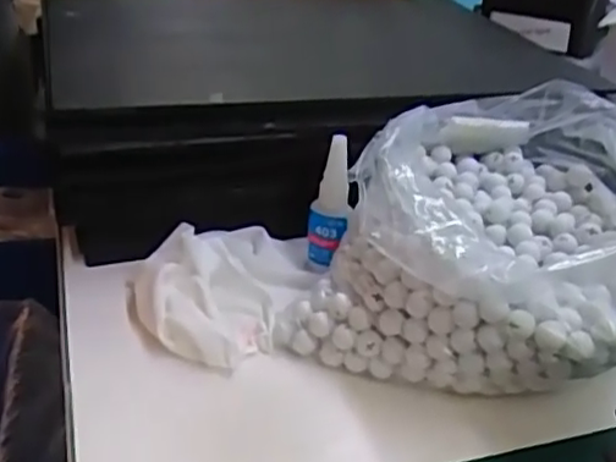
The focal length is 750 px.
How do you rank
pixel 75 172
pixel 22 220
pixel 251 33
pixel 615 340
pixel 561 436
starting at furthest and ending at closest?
pixel 22 220 > pixel 251 33 > pixel 75 172 > pixel 561 436 > pixel 615 340

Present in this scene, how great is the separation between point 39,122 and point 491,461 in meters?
0.380

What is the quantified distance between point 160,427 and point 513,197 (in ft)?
0.984

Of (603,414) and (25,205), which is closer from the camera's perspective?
(603,414)

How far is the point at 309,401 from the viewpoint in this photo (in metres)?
0.465

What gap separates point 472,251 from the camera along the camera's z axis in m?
0.406

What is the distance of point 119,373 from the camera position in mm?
490

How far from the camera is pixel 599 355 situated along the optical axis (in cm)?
40.8

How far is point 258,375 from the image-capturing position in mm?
483

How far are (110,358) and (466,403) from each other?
0.233m

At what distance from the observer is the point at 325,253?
57.7 centimetres

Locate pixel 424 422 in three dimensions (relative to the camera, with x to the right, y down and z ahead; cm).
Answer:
(7.1, 11.7, 45.3)

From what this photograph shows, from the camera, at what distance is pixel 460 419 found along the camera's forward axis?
0.454m

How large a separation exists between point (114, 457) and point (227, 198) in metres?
0.217

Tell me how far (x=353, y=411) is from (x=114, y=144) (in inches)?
9.78

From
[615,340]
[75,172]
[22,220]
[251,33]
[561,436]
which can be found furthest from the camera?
[22,220]

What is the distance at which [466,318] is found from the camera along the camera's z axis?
426 millimetres

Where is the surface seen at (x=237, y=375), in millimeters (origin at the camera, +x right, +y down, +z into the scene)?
(-44, 92, 474)

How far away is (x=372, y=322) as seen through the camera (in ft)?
1.537

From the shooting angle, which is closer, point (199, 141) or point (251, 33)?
point (199, 141)

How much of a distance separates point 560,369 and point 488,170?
21.5cm

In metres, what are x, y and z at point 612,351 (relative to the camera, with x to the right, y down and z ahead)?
(0.170, 0.067, 0.410)
